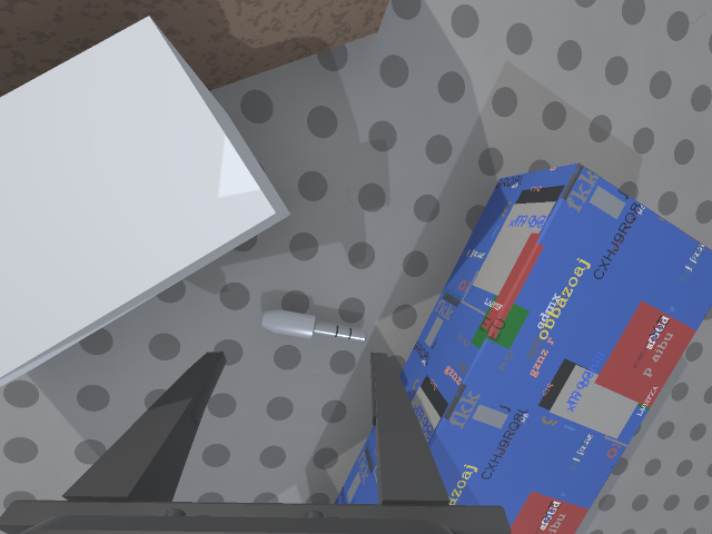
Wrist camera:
[request] does the gripper need to shift right to line up with the box at column 549, row 347
Write 1 for yes and 0 for no.
[reply] 1
[request] Lateral shift needed to align the end effector with the block at column 115, row 191?
[reply] Left: 36 mm.
[request] Sighting down the gripper, is pixel column 408, row 299 within 20 mm of that line? Write 1 for yes and 0 for no.
[reply] 0
[request] Left or right: where is pixel column 653, row 265 relative to the jaws?
[reply] Right.
[request] Would the hand remain short of the plug following a 40 mm forward move along its axis? Write 1 for yes and 0 for no.
[reply] 0
[request] Along the approach vector, what's the offset from the TCP to pixel column 653, row 265?
[reply] 23 mm.
